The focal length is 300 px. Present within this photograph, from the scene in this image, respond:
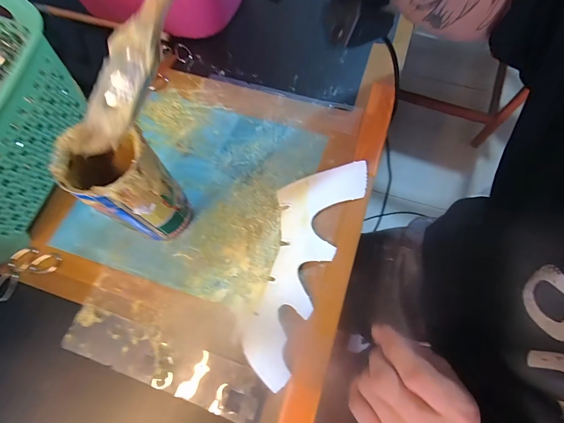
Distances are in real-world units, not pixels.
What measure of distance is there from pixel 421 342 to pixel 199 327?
0.290m

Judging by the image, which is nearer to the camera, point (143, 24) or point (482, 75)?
point (143, 24)

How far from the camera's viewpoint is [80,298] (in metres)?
0.307

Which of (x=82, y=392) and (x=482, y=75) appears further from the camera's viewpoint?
(x=482, y=75)

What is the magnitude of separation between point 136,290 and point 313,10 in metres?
0.368

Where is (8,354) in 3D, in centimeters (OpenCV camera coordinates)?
(-26.4, 13.8, 29.3)

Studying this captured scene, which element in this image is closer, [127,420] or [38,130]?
[127,420]

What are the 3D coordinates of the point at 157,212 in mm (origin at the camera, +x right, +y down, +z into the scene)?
(-110, 1, 267)

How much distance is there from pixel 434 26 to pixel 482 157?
1.135m

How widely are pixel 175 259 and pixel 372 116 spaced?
28.2cm

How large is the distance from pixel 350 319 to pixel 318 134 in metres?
0.259

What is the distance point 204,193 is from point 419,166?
1036mm

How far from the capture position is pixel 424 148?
128.7cm

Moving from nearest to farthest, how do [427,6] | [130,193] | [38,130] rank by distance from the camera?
[130,193], [427,6], [38,130]

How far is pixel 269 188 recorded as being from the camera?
1.118 ft

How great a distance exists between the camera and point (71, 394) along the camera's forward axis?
0.903 feet

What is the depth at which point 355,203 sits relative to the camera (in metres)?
0.332

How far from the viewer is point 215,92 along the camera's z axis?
393 millimetres

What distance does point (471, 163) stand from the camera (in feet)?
4.137

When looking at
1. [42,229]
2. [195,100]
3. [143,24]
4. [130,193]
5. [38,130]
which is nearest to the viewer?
[143,24]

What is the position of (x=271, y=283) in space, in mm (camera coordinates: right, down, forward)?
(-11, 70, 296)

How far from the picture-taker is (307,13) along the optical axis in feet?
1.179

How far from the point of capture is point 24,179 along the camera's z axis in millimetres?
298
